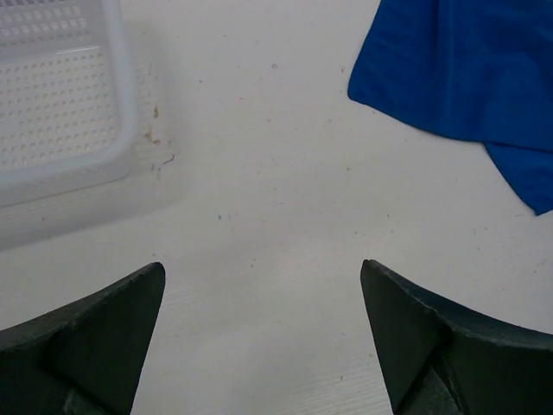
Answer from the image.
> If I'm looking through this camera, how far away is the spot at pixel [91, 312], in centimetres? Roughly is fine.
9cm
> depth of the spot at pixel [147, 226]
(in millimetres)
356mm
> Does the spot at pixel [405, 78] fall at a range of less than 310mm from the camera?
no
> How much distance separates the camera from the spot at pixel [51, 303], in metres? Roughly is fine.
0.32m
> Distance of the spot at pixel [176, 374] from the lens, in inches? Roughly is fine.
12in
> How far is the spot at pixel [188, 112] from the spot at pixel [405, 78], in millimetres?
286mm
